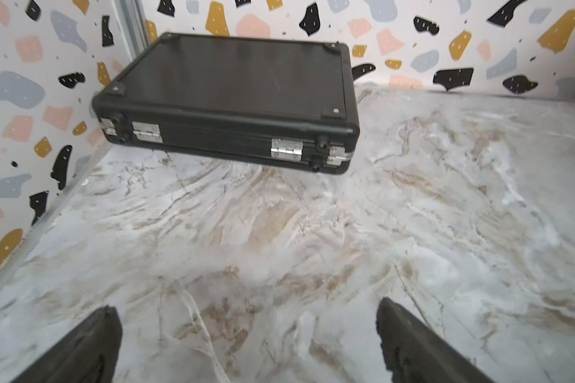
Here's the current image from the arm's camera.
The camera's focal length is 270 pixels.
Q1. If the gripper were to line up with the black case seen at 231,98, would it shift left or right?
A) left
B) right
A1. A)

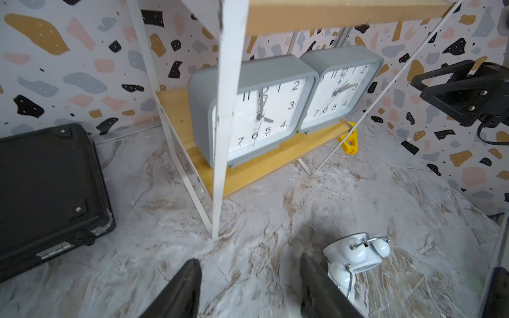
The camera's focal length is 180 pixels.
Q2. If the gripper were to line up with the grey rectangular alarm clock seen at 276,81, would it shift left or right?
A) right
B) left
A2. A)

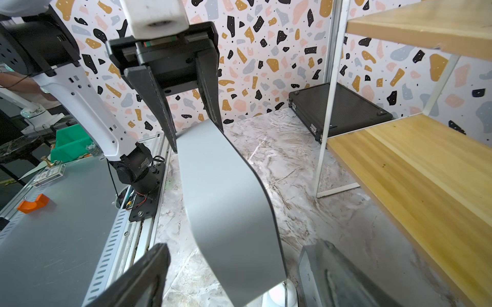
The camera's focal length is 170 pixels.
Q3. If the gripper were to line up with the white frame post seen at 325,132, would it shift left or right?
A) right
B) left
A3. A)

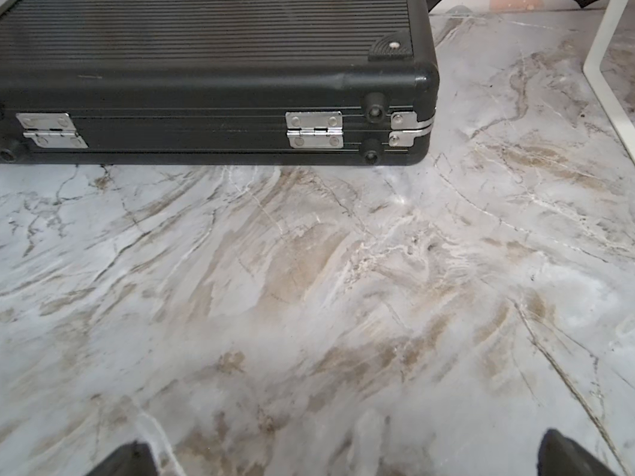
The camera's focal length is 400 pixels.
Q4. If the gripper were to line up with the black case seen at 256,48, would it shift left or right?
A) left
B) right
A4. A)

